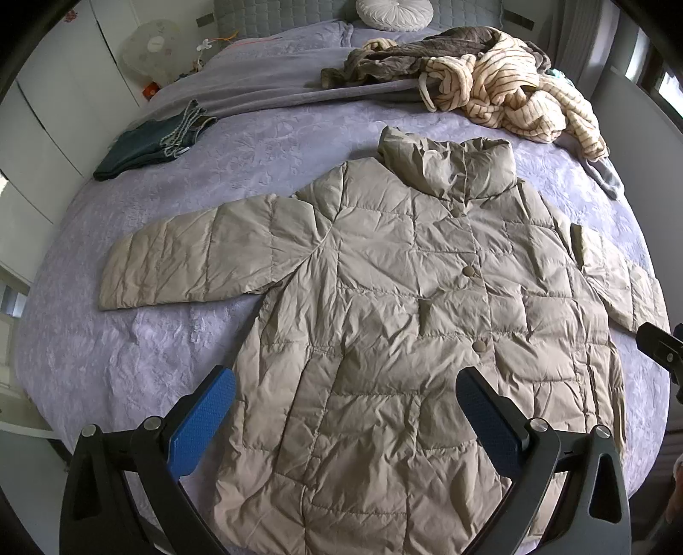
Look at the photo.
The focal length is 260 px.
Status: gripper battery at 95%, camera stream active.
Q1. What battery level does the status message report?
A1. 95%

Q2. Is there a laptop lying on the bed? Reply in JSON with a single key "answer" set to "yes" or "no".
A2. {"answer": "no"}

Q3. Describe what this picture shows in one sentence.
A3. A wide-angle view of a bed with a pale purple cover, where a beige quilted jacket is spread out below an open robot gripper, with other clothes and fabric lying further back.

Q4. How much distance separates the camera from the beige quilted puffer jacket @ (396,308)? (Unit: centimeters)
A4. Approximately 28.3 centimetres

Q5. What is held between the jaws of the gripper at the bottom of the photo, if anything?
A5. Nothing; the jaws are open.

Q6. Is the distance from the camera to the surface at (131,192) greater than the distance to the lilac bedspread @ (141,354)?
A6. Yes

